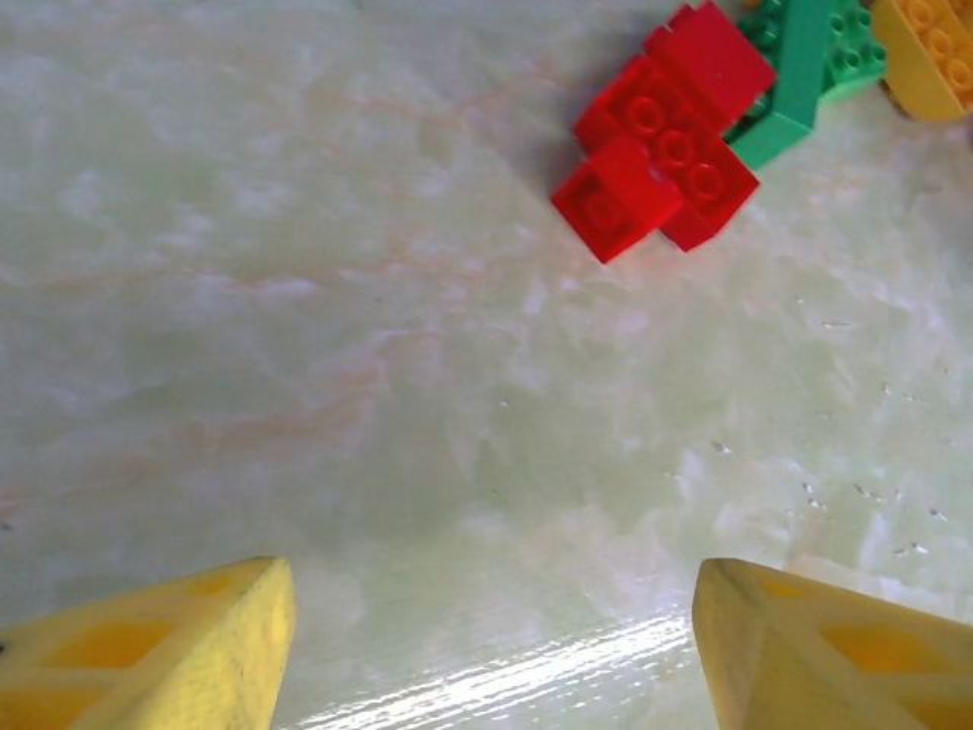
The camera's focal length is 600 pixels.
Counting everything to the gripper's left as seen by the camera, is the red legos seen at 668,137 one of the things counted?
No.
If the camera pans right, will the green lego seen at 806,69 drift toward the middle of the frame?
Yes.
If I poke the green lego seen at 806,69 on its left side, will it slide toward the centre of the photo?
No.
